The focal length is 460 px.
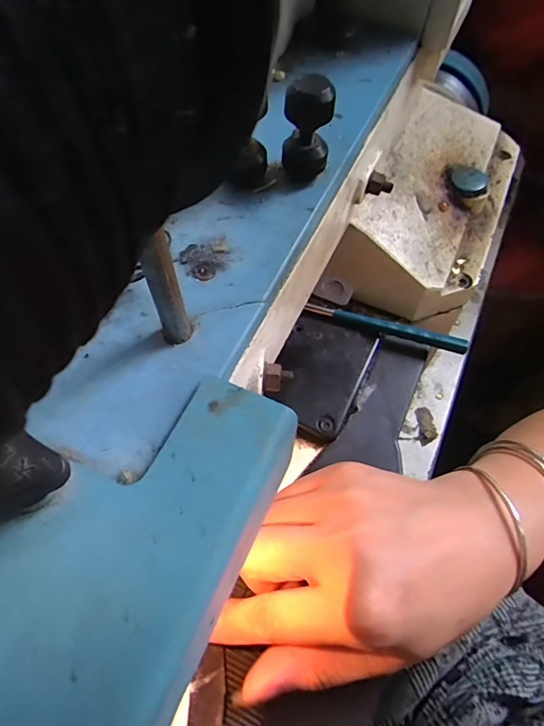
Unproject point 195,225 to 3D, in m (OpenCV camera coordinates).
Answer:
(-0.029, -0.052, 0.171)

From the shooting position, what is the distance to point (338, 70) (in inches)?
8.75

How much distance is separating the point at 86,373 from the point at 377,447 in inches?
6.47

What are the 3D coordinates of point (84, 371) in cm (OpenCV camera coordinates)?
(-5.8, 0.3, 14.2)

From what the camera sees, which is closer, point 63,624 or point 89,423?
point 63,624

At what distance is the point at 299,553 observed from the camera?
0.18 meters

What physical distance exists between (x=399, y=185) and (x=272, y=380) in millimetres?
175

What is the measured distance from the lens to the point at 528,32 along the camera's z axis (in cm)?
83.7

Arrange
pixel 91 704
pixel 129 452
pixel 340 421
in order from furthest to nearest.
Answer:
pixel 340 421, pixel 129 452, pixel 91 704

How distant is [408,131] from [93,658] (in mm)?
320

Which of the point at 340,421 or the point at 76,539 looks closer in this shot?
the point at 76,539

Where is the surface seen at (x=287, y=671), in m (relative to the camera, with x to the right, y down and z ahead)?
(0.006, 0.121, 0.178)

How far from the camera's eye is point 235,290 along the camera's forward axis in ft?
0.52

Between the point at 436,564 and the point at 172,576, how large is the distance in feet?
0.38

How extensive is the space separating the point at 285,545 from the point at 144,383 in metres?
0.09

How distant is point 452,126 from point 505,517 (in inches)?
10.44

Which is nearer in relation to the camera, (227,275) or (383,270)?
(227,275)

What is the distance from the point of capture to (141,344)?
0.480 feet

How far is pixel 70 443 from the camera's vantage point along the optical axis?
0.425ft

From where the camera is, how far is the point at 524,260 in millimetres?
998

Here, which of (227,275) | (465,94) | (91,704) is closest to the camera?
(91,704)

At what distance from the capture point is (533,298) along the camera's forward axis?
958mm

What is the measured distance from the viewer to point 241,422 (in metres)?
0.13
